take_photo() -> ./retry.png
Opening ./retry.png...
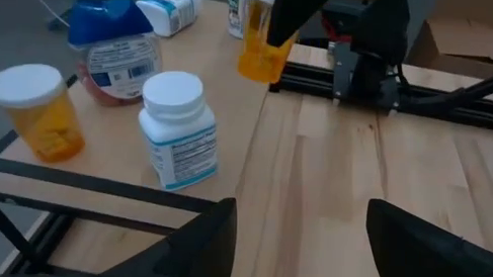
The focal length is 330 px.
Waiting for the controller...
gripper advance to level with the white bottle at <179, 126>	11.6 cm
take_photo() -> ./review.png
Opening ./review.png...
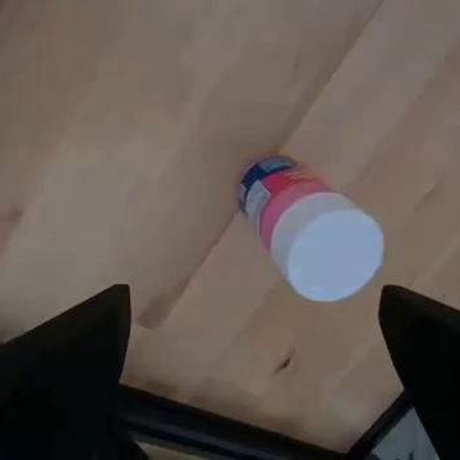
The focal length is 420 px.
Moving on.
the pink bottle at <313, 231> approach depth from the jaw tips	4.2 cm
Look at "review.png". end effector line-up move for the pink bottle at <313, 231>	2.2 cm right; 0.6 cm up
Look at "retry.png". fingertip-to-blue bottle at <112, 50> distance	25.8 cm
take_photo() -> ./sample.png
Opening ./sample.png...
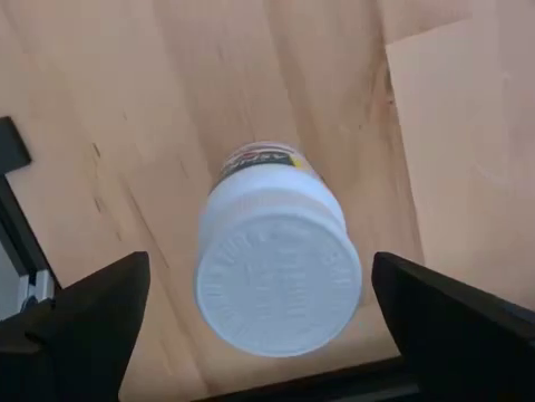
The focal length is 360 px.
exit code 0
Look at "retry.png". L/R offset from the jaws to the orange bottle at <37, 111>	18.0 cm left
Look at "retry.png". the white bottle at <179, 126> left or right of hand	Left
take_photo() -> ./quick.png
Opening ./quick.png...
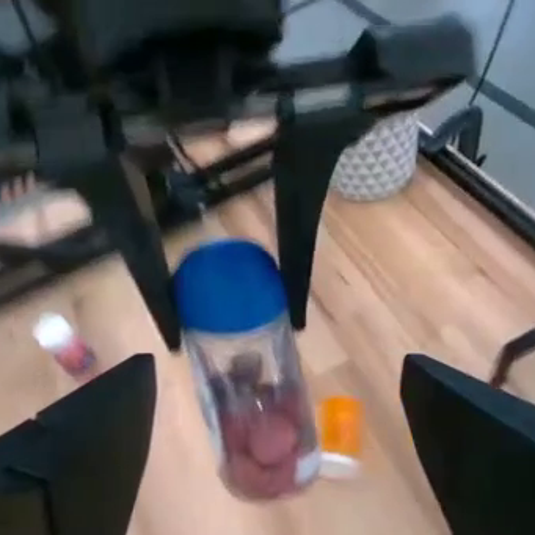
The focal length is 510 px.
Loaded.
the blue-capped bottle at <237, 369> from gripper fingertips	6.1 cm
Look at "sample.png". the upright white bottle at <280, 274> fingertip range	2.1 cm
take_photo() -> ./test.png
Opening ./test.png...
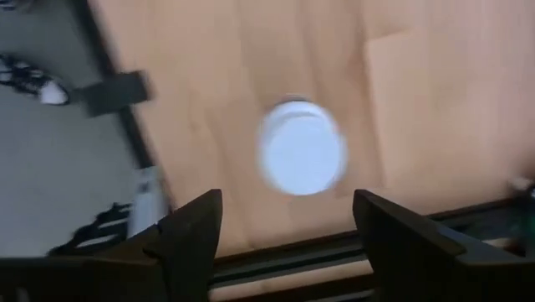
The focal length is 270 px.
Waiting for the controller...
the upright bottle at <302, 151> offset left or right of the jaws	0.8 cm right
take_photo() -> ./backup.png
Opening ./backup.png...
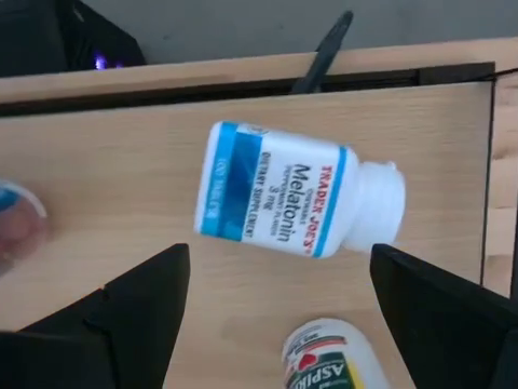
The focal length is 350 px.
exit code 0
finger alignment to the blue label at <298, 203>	0.8 cm right; 0.4 cm up
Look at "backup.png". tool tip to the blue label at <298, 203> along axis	3.4 cm
